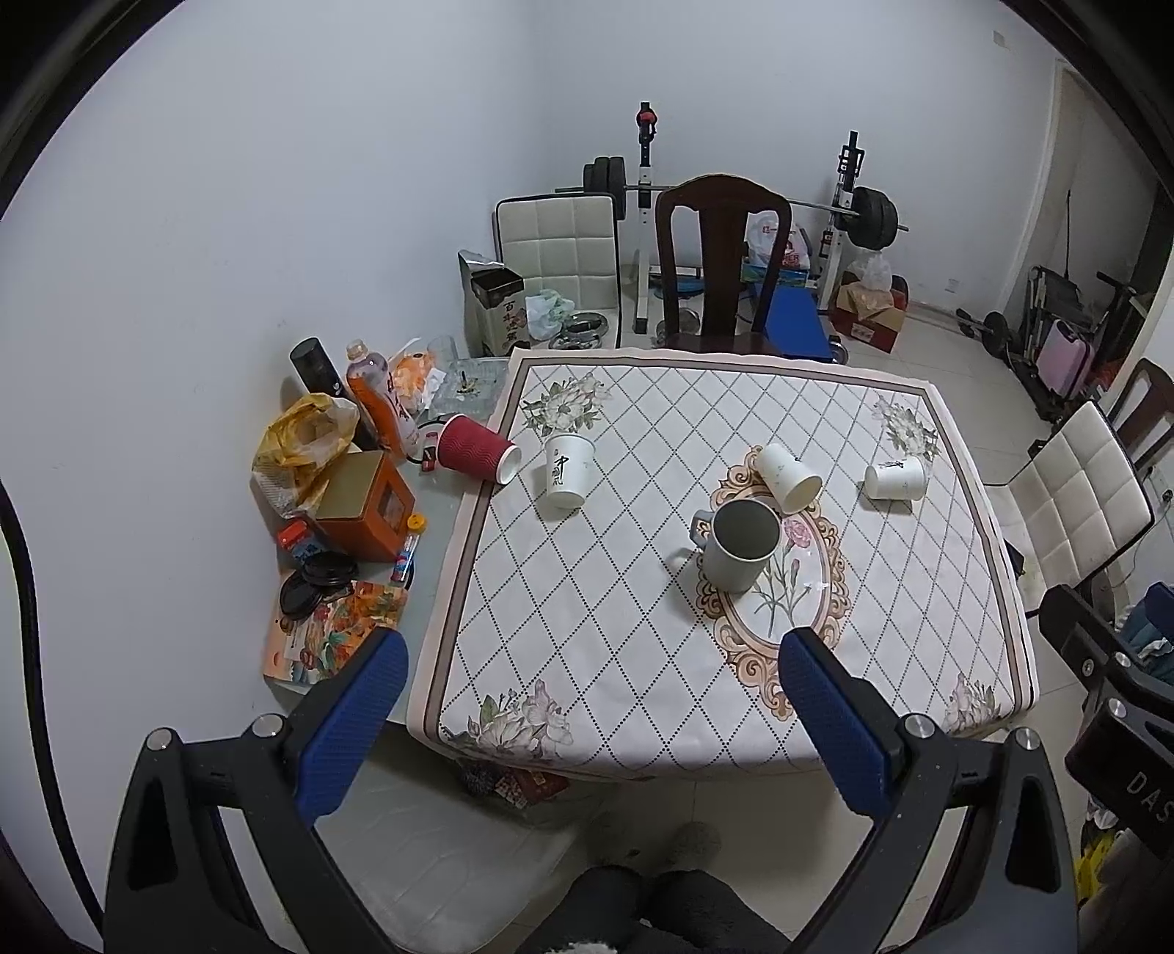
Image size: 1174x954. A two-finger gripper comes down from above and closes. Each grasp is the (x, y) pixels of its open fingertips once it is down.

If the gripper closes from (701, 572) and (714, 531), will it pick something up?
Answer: Yes

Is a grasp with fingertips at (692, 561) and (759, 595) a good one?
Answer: No

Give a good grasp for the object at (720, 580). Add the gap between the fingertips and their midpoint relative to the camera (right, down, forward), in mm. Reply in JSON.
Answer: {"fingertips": [[699, 547], [766, 578]], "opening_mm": 87, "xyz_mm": [165, 78, 492]}

